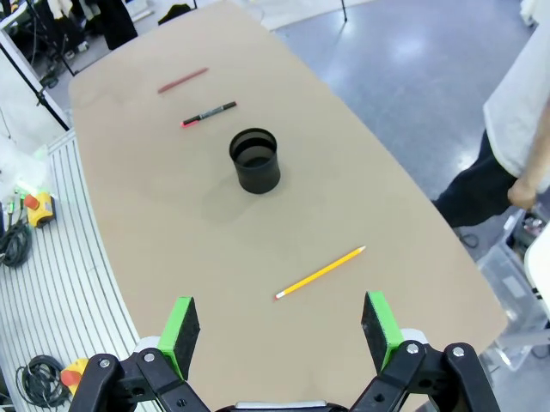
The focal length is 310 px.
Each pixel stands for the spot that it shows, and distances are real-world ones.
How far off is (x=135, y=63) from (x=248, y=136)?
0.526 metres

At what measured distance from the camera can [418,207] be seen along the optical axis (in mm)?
559

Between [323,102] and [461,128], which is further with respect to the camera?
[461,128]

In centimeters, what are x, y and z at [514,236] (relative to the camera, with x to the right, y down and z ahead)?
(122.1, 11.8, 126.8)

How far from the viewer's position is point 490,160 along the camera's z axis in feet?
2.451

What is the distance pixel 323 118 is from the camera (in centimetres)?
64.9

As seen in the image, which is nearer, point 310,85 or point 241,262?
point 241,262

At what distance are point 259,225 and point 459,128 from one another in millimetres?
1767

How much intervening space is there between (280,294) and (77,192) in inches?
26.47

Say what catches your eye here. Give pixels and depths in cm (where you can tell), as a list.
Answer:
- reddish-brown pen (183, 79): 72.7 cm
- yellow pencil (320, 273): 52.2 cm
- black mesh pen holder (255, 160)

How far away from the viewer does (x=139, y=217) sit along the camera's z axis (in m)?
0.593

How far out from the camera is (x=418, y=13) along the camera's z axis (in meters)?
2.231

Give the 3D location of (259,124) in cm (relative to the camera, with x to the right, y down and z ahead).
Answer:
(-3.3, -19.2, 65.4)

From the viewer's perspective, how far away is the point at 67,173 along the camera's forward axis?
2.673 feet

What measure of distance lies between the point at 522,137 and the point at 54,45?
3365 mm

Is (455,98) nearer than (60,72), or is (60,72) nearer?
(455,98)

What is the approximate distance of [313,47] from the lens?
206.5cm

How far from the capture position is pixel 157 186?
61.6 cm
